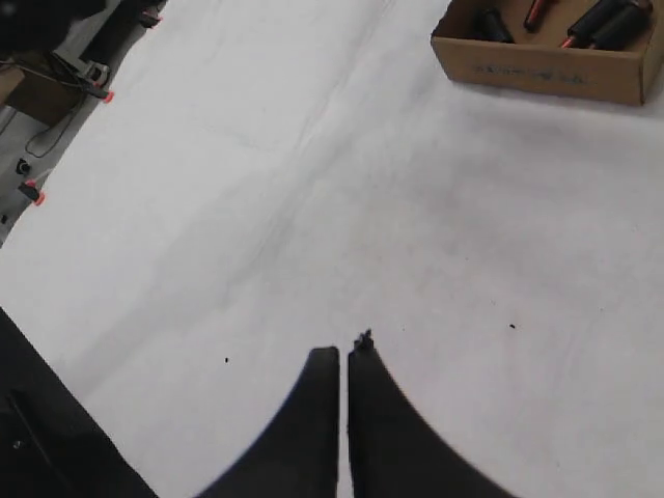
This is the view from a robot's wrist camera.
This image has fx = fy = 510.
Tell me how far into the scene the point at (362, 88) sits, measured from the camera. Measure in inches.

It's roughly 19.4 inches from the lens.

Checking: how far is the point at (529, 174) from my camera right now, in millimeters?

Depth: 376 millimeters.

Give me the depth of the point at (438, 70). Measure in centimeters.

It's about 45.6 centimeters away.

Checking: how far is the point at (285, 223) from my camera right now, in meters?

I'd estimate 0.474 meters.

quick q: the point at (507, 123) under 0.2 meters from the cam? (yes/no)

no

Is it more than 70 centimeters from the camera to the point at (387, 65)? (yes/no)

no

